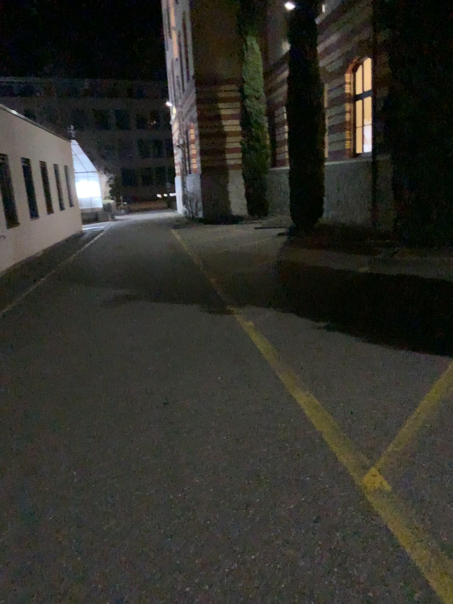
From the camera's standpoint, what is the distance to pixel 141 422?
11.1 feet

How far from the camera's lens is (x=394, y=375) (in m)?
3.78

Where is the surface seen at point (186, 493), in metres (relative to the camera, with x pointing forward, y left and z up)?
(2.56, 0.20, -1.01)

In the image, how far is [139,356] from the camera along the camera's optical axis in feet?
15.5

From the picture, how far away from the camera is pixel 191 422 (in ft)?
10.9

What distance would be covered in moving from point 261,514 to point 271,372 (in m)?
1.77

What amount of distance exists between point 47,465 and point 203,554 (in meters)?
1.27

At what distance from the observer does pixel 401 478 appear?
2500 mm

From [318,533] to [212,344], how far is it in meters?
2.80

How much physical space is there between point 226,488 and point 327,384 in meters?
1.42

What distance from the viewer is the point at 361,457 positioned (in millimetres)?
2750

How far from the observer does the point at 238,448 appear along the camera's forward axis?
2941 mm

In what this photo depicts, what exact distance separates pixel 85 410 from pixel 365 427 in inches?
77.4

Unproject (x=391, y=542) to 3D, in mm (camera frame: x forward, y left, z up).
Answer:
(2066, -684, -1018)

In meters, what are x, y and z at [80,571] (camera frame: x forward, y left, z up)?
(2.09, 0.61, -1.15)

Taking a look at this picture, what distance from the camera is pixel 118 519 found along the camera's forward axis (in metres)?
2.41

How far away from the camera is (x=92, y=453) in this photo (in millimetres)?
3039
